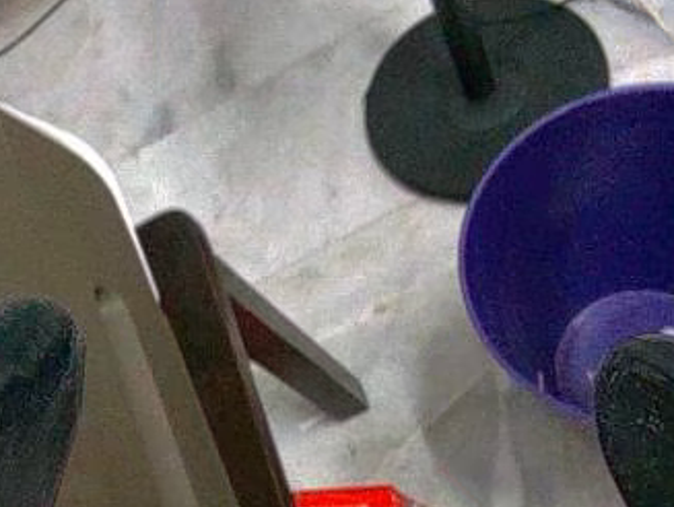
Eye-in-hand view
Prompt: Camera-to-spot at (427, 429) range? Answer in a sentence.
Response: The estimated depth of the spot at (427, 429) from the camera is 34.9 inches.

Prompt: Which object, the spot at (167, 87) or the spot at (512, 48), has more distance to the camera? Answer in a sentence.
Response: Of the spot at (167, 87) and the spot at (512, 48), the more distant from the viewpoint is the spot at (167, 87).

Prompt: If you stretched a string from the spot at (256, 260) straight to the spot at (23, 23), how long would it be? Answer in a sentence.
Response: The distance of the spot at (256, 260) from the spot at (23, 23) is about 25.2 inches.

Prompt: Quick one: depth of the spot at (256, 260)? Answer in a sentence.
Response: Seen from the camera, the spot at (256, 260) lies at a depth of 40.8 inches.

